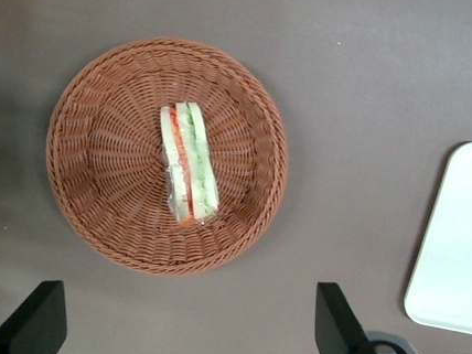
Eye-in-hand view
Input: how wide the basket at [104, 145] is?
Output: About 28.9 centimetres.
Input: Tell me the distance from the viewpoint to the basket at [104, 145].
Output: Roughly 56.0 centimetres.
